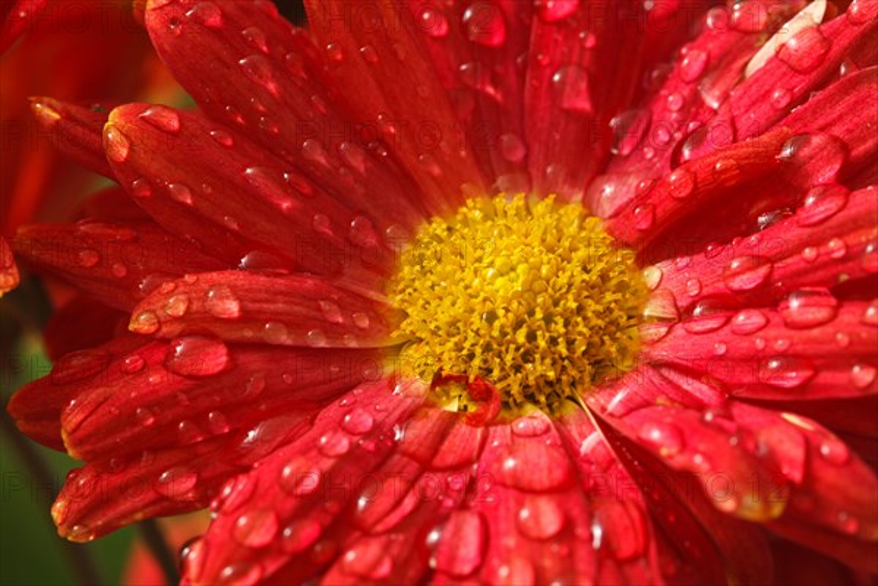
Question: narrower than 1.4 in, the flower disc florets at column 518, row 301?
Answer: yes

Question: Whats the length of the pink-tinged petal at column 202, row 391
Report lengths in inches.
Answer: about 0.8 in

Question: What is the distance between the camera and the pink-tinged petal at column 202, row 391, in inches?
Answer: about 3.8 in

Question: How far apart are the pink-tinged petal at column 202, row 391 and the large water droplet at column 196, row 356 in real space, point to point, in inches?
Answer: about 0.1 in

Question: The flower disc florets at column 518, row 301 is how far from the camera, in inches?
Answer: about 4.3 in

